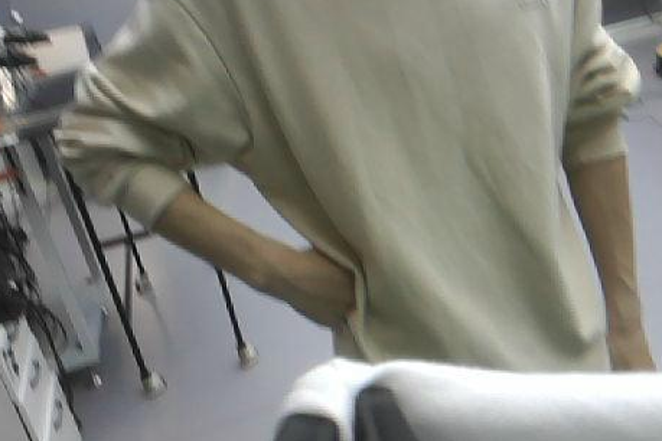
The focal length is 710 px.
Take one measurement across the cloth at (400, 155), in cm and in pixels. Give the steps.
Real size ≈ 62.8 cm
Endpoints: (64, 155), (620, 155)
Size in the image = 620 − 64 = 556 px
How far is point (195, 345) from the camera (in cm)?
308.8
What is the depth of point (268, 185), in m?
0.758
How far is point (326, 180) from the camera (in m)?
0.710
